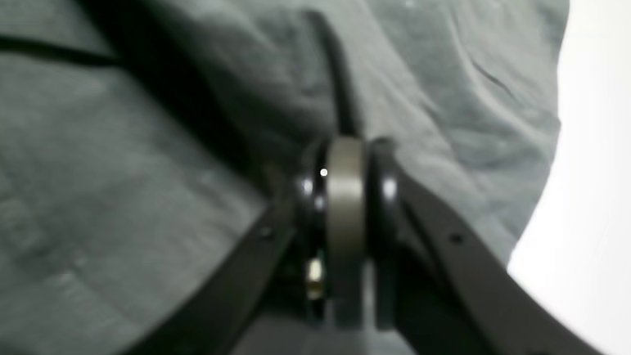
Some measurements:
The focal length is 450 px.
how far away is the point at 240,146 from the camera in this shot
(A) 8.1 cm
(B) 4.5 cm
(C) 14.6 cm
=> (C) 14.6 cm
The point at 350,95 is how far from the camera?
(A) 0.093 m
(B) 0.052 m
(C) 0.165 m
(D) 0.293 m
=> (C) 0.165 m
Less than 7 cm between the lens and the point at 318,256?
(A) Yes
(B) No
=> (B) No
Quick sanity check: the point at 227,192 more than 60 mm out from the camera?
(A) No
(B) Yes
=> (B) Yes
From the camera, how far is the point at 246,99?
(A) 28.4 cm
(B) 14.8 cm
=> (B) 14.8 cm
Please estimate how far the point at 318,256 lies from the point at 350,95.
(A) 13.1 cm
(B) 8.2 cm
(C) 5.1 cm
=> (B) 8.2 cm
